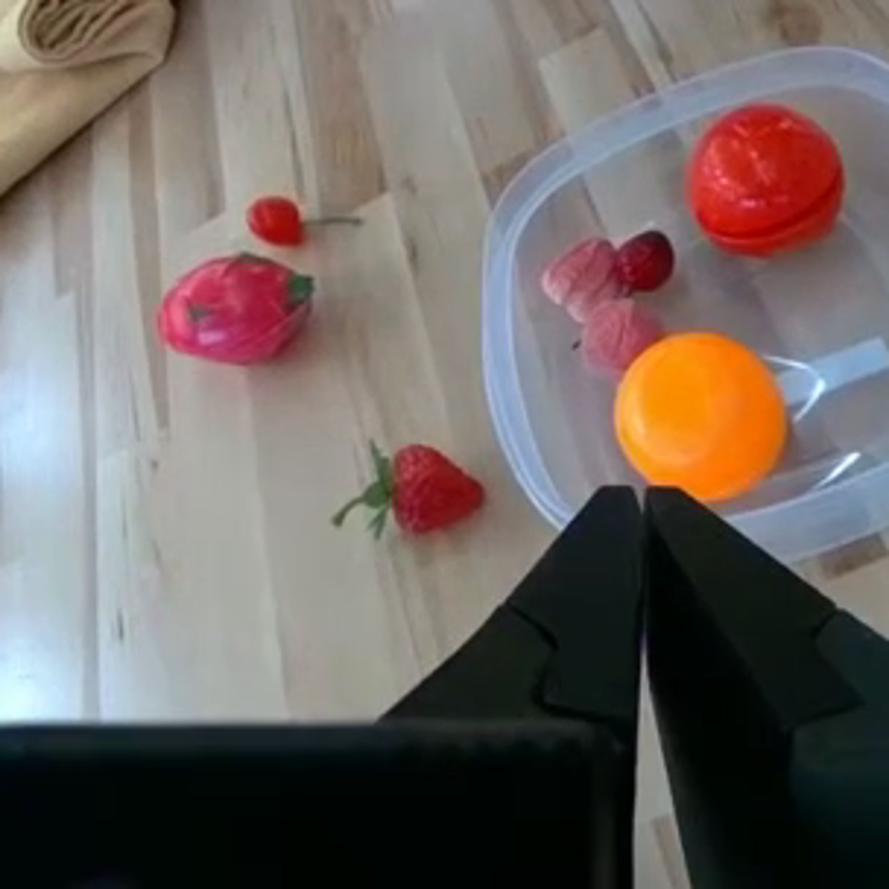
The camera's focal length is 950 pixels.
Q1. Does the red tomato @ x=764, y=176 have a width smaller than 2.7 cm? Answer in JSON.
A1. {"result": false}

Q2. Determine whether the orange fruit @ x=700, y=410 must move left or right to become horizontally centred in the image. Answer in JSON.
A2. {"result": "left"}

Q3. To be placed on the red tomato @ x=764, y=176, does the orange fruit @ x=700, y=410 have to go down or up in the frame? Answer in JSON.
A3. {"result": "up"}

